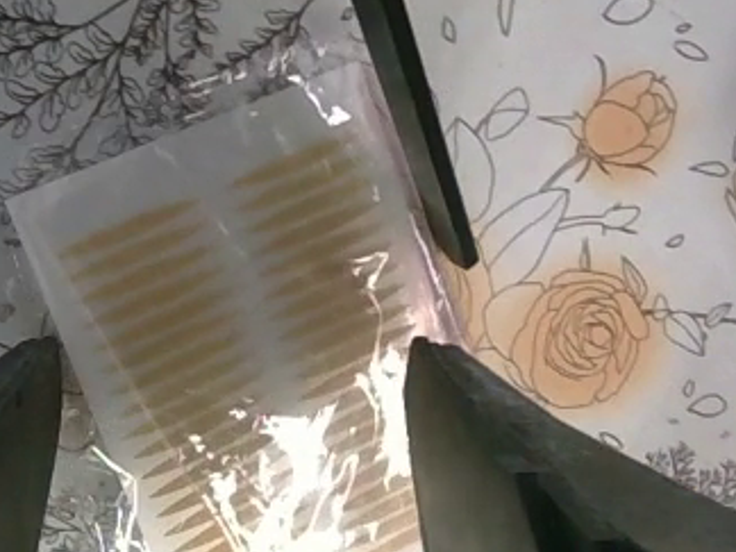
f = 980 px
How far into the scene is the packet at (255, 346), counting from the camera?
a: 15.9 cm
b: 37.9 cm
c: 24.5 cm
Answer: a: 15.9 cm
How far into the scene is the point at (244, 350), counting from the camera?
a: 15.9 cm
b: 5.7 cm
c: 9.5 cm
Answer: a: 15.9 cm
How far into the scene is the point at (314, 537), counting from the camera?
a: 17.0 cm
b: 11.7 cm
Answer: a: 17.0 cm
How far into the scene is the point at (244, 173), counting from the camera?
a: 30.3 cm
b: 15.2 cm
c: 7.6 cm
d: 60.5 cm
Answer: b: 15.2 cm
